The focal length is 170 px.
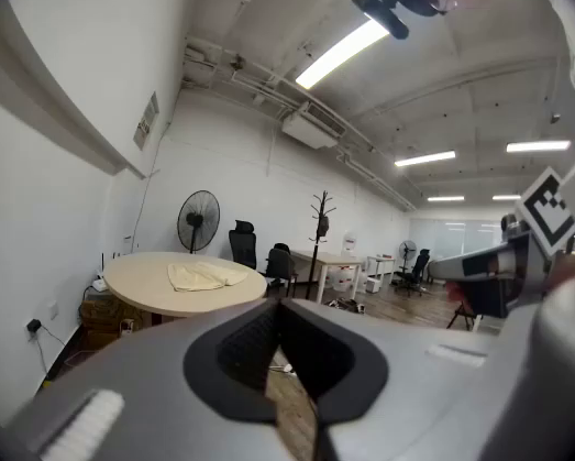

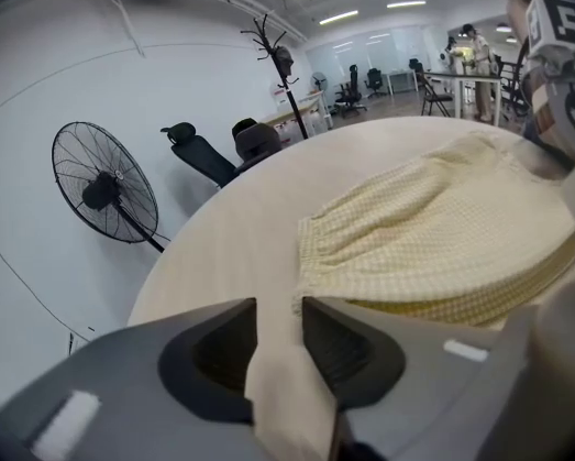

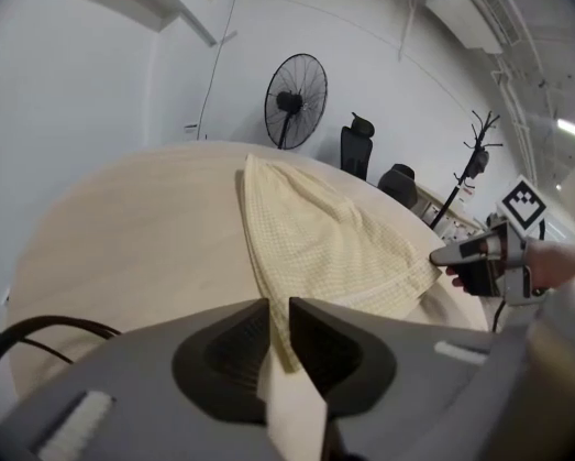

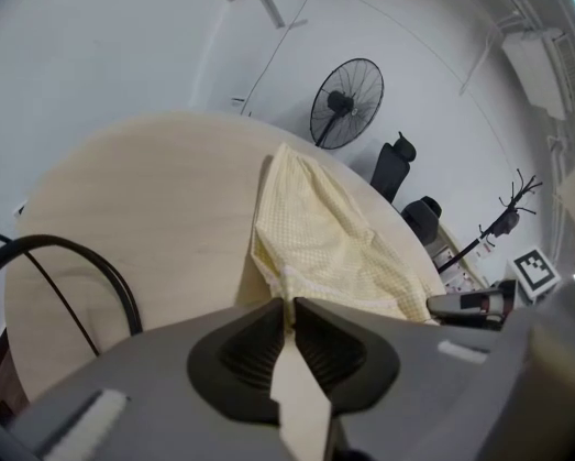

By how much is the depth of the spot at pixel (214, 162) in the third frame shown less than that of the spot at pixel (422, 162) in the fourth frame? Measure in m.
1.11m.

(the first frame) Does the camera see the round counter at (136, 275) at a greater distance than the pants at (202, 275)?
No.

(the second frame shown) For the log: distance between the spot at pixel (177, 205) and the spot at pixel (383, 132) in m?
1.56m.

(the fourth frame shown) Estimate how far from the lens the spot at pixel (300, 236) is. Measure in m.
0.23m.

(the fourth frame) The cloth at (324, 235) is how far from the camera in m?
0.26m.

